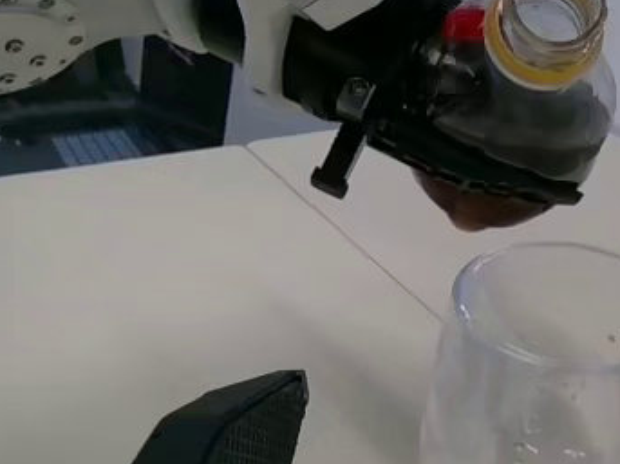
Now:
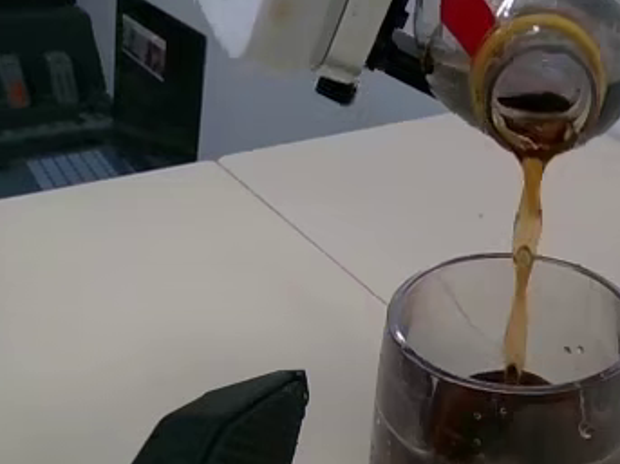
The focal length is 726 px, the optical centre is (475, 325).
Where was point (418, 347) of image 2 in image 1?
[481, 324]
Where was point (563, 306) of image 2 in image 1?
[613, 295]
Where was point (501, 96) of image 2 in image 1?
moved
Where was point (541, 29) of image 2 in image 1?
moved
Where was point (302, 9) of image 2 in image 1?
moved
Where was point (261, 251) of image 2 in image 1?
[289, 236]
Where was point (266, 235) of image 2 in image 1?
[294, 220]
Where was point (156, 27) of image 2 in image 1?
hidden
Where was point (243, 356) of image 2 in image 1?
[271, 337]
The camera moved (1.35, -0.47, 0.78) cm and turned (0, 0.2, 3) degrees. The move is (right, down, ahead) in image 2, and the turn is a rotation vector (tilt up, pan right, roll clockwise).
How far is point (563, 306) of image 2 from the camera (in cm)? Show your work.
Same point in image 1: (613, 295)
Lens distortion: small
Without the rotation = (613, 295) rotated by (0, -0.2, -3) degrees = (609, 288)
Parallax in x = 609 - 563 = 46 px
Pixels from centre = 609 - 475 = 134 px
Depth = (focal length * move right - pixels from centre * move ahead) / parallax = (726 * 1.35 - 134 * 0.78) / 46 = (980.1 - 104.52) / 46 = 875.58 / 46 = 19.0 cm
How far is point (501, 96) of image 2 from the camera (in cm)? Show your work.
Same point in image 1: it moved, so can't triangulate
Estimated depth: about 14.1 cm
